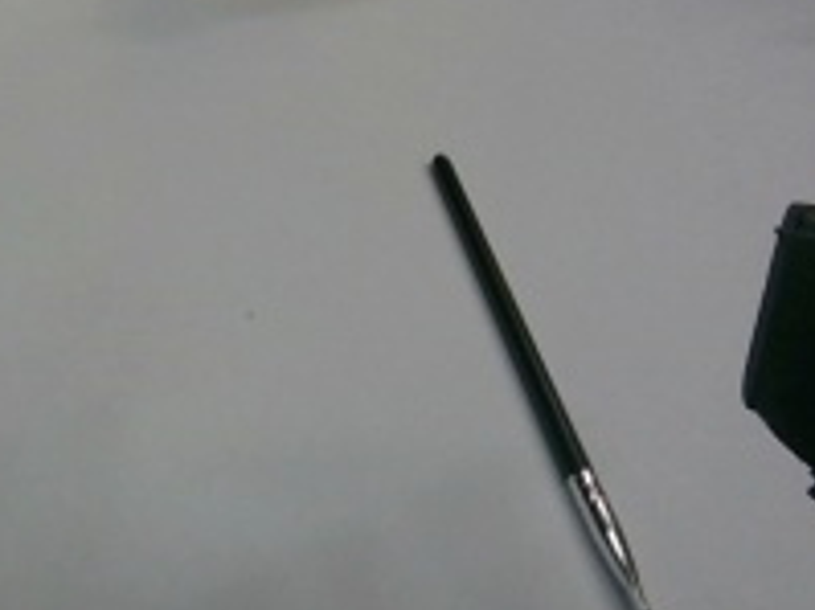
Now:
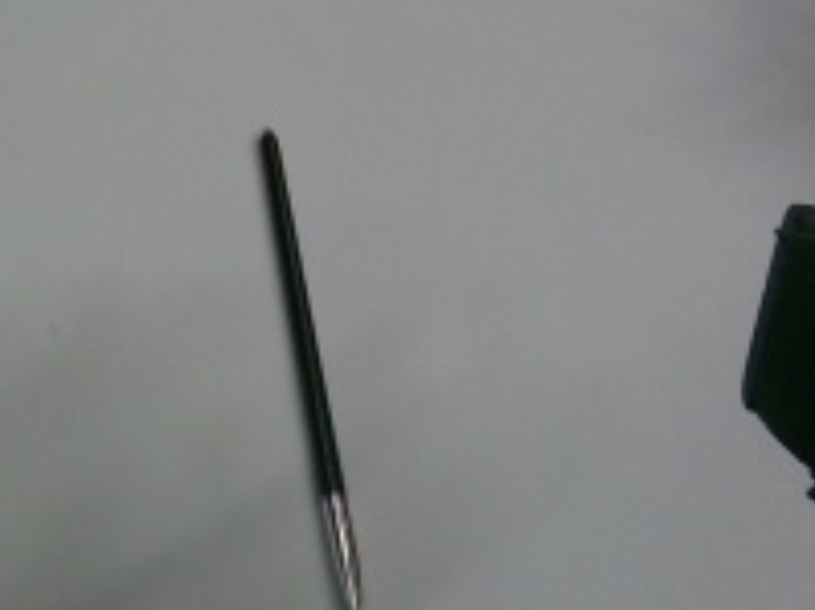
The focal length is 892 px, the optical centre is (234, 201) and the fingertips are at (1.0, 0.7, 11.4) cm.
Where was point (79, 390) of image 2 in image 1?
[277, 371]
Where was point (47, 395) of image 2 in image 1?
[243, 375]
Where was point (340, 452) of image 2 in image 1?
[575, 433]
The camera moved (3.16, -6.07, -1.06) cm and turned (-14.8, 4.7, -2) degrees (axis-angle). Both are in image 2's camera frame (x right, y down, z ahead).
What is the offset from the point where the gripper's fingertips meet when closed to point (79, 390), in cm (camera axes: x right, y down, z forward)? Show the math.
Same point in image 1: (277, 371)
Lens distortion: small
With the camera's turn undone = (277, 371) rotated by (14.8, -4.7, 2) degrees = (201, 138)
Disparity in y = 138 - 390 = -252 px
Pixels from centre = 138 - 201 = -63 px
Depth = (focal length × move down - pixels from centre × move ahead) / disparity = (892 × (-6.07) - (-63) × (-1.06)) / (-252) = (-5414.44 - 66.78) / (-252) = -5481.22 / (-252) = 21.8 cm
Right of the camera = (x - centre x) × depth / focal length = (79 - 234) × 21.8 / 892 = -3.8 cm
Down from the camera = (y - centre y) × depth / focal length = (390 - 201) × 21.8 / 892 = 4.6 cm
Offset = (right, down, depth) - fingertips = (-3.8, 4.6, 21.8) - (1.0, 0.7, 11.4) = (-4.8, 3.9, 10.4) cm
Is that point where the fingertips would close? no
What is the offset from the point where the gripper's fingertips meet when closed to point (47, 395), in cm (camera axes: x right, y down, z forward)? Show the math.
Same point in image 1: (243, 375)
Lens distortion: small
With the camera's turn undone = (243, 375) rotated by (14.8, -4.7, 2) degrees = (168, 141)
Disparity in y = 141 - 395 = -254 px
Pixels from centre = 141 - 201 = -60 px
Depth = (focal length × move down - pixels from centre × move ahead) / disparity = (892 × (-6.07) - (-60) × (-1.06)) / (-254) = (-5414.44 - 63.6) / (-254) = -5478.04 / (-254) = 21.6 cm
Right of the camera = (x - centre x) × depth / focal length = (47 - 234) × 21.6 / 892 = -4.5 cm
Down from the camera = (y - centre y) × depth / focal length = (395 - 201) × 21.6 / 892 = 4.7 cm
Offset = (right, down, depth) - fingertips = (-4.5, 4.7, 21.6) - (1.0, 0.7, 11.4) = (-5.5, 4.0, 10.2) cm
Is that point where the fingertips would close? no
